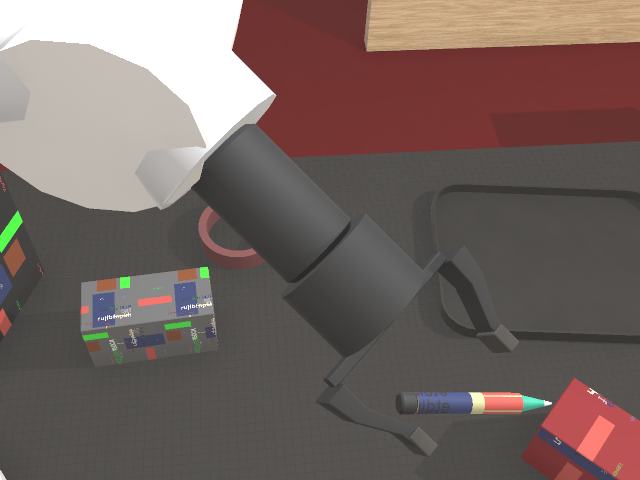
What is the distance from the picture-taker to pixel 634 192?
37.76 inches

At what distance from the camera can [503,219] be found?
0.942 metres

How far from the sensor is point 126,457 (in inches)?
29.38

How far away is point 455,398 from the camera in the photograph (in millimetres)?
401

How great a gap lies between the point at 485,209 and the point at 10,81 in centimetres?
70.9

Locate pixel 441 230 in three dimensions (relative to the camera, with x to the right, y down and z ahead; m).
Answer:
(0.147, -0.012, 0.928)

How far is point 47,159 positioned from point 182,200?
1.903 feet

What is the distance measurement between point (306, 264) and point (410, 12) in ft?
5.860

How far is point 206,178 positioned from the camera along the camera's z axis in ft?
1.233

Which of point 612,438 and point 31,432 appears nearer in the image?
point 612,438

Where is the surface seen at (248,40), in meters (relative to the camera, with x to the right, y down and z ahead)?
(-0.200, -0.558, 2.144)

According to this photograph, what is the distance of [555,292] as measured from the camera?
2.881 ft

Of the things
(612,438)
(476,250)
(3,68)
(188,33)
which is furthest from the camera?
(476,250)

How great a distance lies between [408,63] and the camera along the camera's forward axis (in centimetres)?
210.6

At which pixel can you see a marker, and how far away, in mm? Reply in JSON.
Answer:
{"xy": [465, 403], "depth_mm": 402}

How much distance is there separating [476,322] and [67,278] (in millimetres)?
585

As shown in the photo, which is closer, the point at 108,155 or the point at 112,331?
the point at 108,155

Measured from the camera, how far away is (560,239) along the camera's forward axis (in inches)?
36.45
